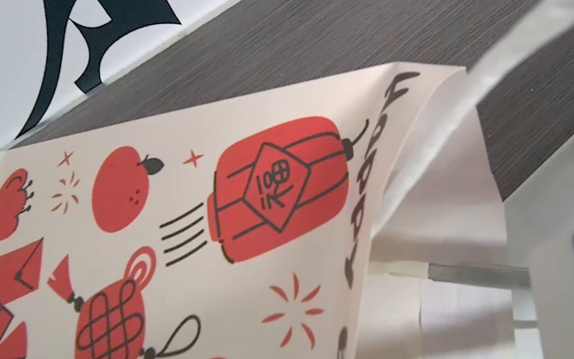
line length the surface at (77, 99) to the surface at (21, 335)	27 centimetres
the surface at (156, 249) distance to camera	20 centimetres
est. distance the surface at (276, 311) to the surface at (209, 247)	4 centimetres
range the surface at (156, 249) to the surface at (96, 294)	4 centimetres
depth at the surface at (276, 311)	17 centimetres
